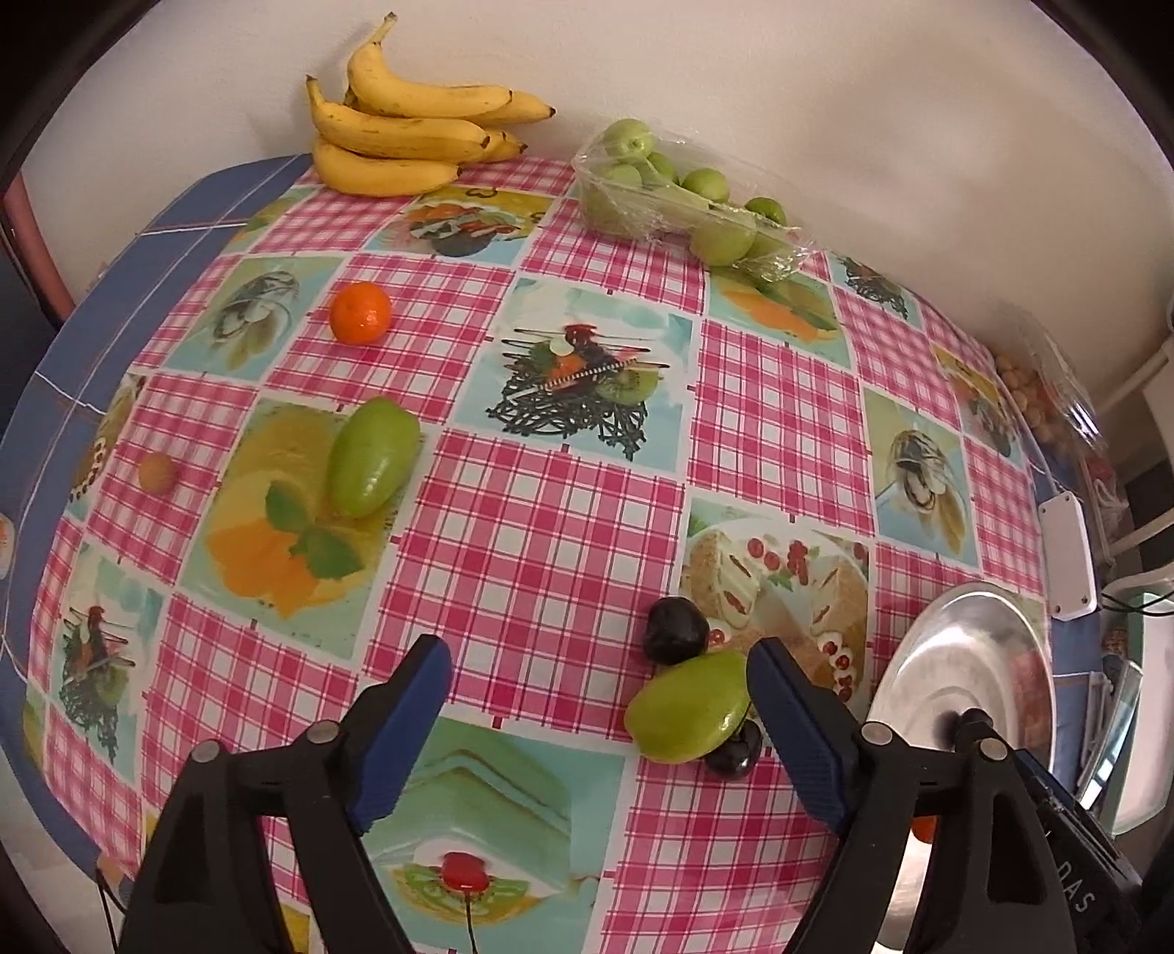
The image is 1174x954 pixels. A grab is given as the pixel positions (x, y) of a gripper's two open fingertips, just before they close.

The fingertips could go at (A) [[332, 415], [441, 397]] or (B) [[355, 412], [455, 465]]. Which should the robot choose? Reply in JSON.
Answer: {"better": "B", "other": "slips"}

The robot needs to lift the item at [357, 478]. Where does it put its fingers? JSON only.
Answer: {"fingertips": [[324, 478], [441, 463]]}

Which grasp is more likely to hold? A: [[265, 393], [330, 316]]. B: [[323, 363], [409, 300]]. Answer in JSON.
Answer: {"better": "B", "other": "misses"}

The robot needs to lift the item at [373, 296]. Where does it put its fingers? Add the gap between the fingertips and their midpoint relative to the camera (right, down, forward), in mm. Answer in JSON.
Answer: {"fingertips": [[318, 348], [411, 308]], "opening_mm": 59, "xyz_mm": [-132, -109, 218]}

